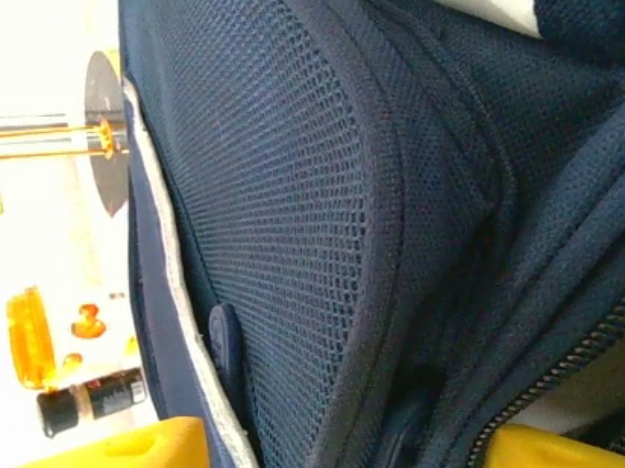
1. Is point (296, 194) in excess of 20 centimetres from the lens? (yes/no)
no
